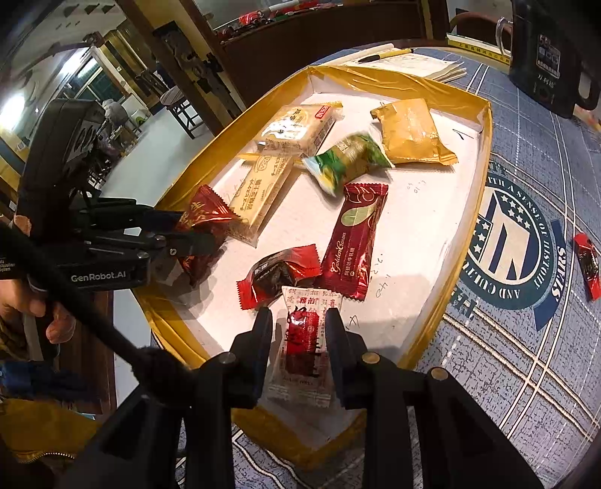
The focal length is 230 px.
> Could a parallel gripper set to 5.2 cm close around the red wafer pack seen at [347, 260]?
yes
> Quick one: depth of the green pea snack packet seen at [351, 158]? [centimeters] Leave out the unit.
15.8
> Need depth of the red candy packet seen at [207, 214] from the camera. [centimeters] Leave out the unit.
16.8
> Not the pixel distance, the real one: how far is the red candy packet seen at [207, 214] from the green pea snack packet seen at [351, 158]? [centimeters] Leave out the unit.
11.7
